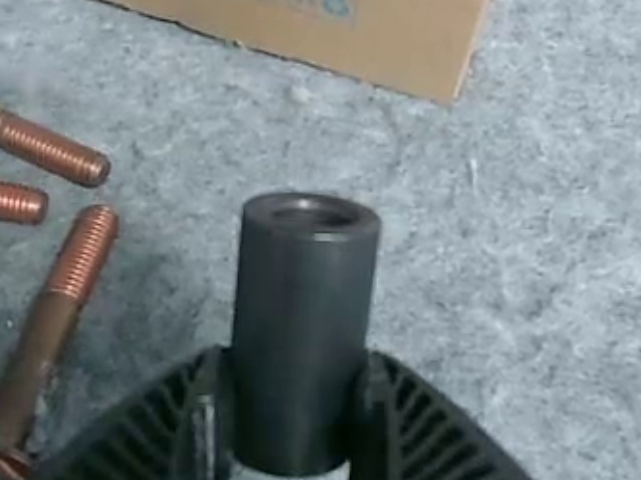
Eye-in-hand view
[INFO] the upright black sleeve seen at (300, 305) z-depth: 4.7 inches.
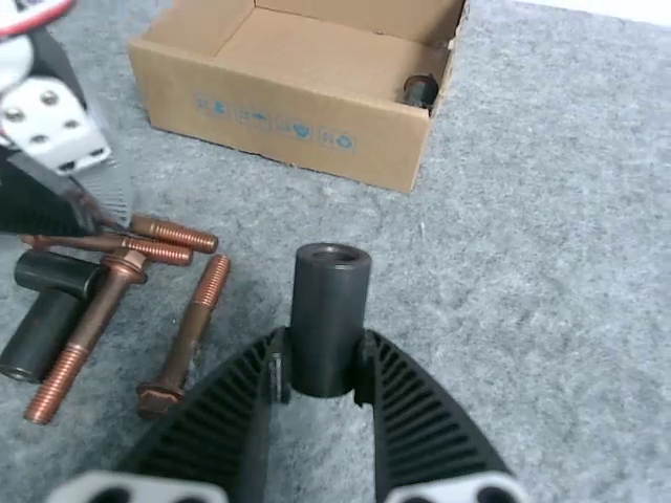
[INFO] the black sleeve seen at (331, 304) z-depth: 4.2 inches.
